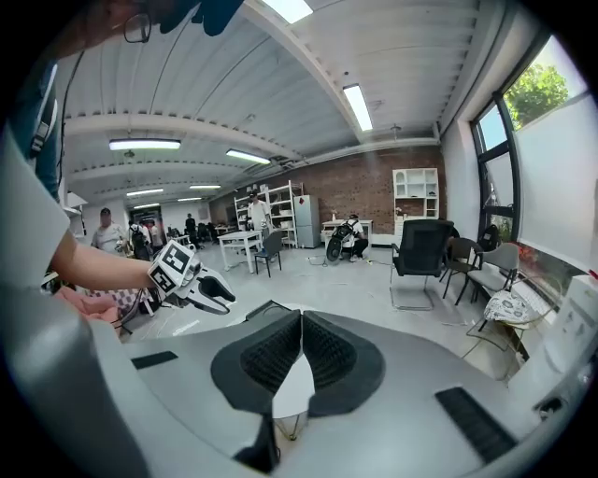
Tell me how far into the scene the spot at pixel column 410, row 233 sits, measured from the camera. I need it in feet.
5.3

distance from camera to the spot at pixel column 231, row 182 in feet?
27.4

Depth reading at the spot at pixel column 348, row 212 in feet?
19.4

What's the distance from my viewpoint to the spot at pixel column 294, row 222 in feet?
21.2

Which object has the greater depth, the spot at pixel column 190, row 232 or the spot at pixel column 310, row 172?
spot at pixel column 190, row 232

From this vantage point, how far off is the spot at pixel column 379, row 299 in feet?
7.5

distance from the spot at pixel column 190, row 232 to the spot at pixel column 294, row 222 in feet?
23.7

